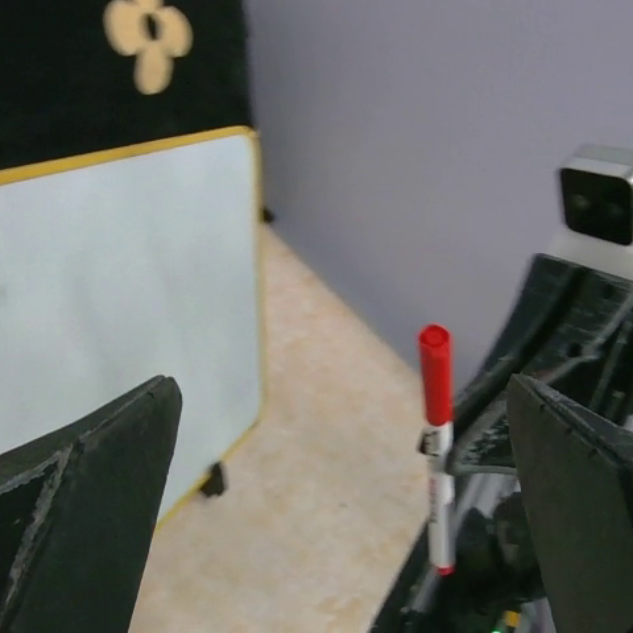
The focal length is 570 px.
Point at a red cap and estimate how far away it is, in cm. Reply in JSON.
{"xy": [434, 342], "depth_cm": 20.9}
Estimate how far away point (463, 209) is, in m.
0.80
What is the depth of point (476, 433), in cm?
24.0
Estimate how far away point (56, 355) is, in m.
0.31
